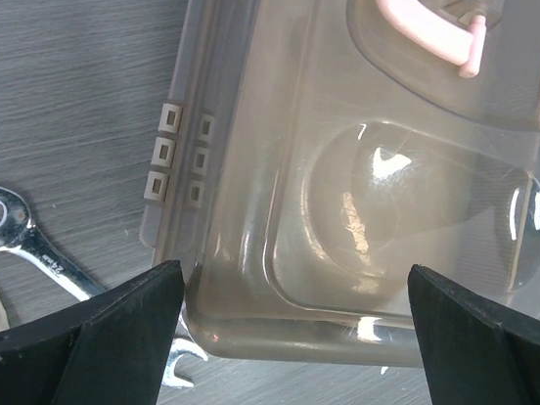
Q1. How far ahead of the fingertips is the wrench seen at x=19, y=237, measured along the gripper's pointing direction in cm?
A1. 8.9 centimetres

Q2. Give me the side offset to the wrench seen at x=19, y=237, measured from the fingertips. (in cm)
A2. 20.6 centimetres to the left

